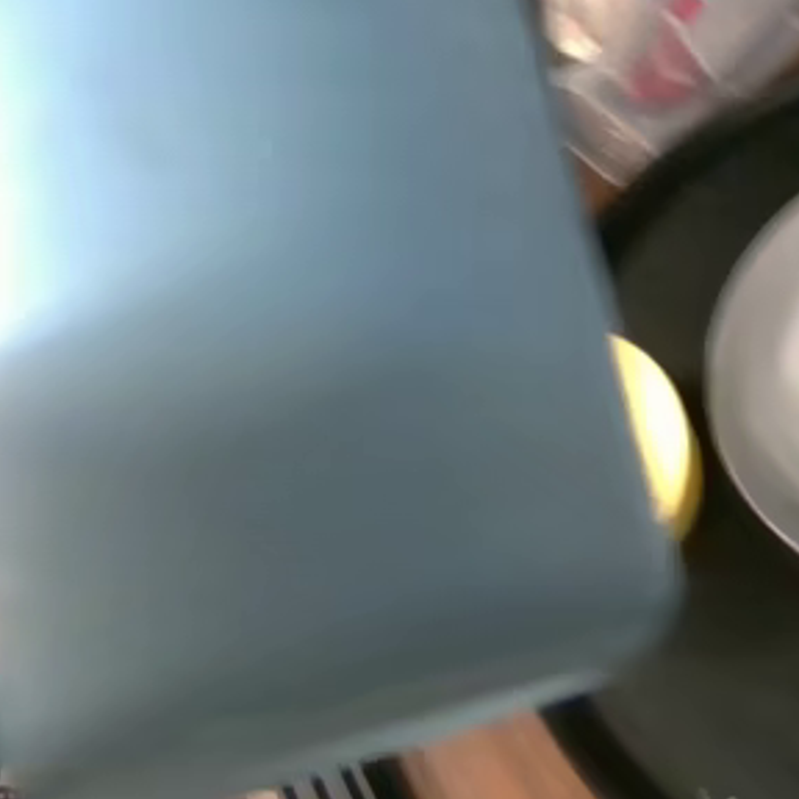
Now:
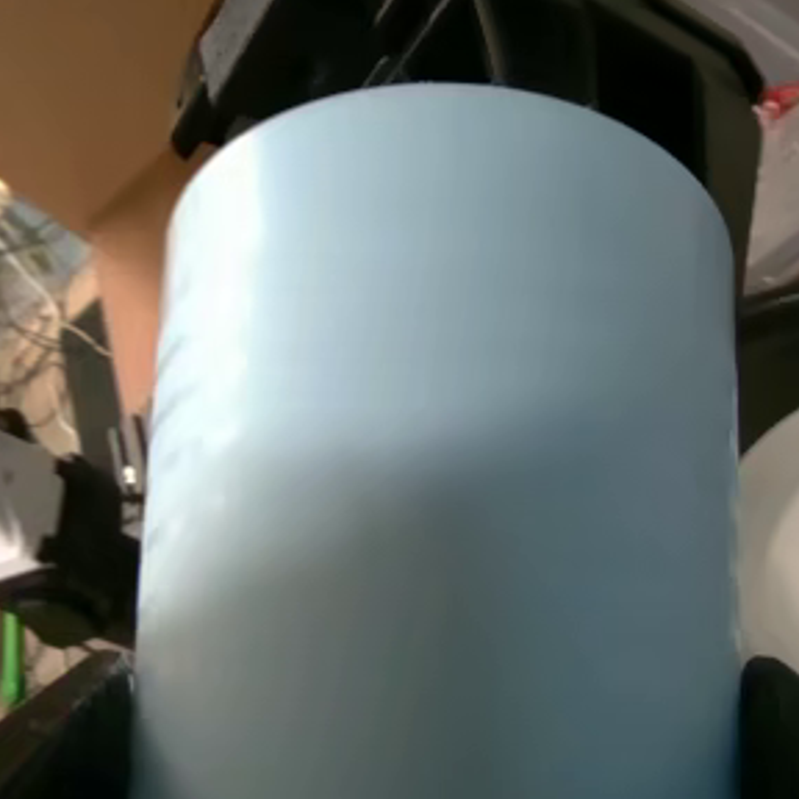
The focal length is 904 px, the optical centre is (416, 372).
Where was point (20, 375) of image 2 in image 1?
hidden
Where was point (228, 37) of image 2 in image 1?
moved
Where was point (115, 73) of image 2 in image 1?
hidden
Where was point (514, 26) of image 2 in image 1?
moved
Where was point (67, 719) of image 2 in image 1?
on the gripper
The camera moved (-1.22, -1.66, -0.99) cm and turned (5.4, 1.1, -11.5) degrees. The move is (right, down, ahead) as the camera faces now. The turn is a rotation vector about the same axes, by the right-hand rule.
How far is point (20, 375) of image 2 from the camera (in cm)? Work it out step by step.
Same point in image 1: hidden, so can't triangulate
Depth ≈ 253.7 cm
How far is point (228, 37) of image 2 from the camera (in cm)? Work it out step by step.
Same point in image 1: it moved, so can't triangulate
Depth ≈ 15.4 cm
